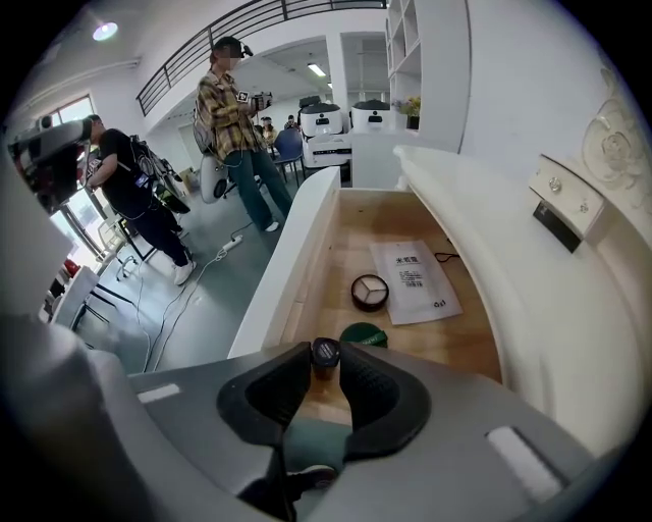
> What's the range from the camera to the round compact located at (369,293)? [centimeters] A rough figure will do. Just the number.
20
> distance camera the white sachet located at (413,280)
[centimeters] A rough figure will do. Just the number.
21
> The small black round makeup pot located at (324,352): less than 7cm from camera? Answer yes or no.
no
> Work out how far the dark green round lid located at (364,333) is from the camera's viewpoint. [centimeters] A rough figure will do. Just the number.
17
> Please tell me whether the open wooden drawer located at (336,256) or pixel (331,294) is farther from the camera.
open wooden drawer located at (336,256)
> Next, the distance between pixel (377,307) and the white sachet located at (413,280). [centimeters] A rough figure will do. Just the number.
8
